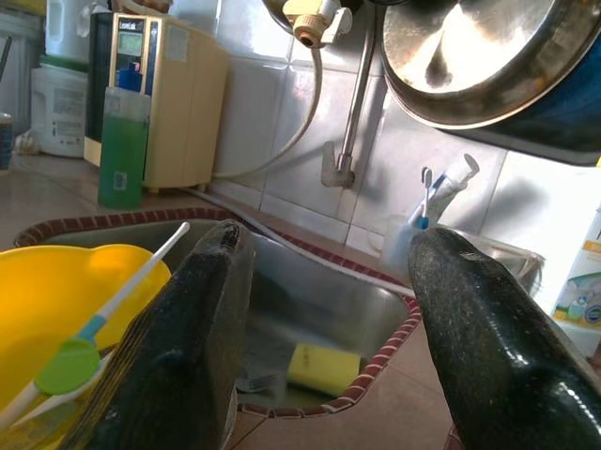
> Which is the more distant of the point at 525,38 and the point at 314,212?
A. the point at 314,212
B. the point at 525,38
A
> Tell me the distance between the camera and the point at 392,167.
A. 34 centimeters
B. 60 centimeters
B
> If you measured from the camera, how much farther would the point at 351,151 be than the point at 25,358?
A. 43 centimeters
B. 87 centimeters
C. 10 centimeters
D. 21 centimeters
A
